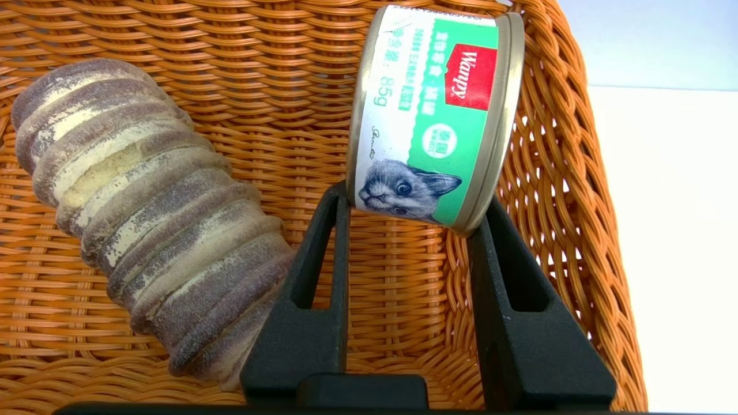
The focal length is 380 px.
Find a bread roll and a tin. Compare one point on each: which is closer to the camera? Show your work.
Bread roll: pixel (150, 225), depth ~ 14.3 cm
Tin: pixel (432, 114), depth ~ 9.9 cm
Depths: 9.9 < 14.3
Closer to the camera: tin
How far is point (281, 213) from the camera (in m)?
0.200
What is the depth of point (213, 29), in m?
0.164
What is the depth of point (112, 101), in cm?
15.2
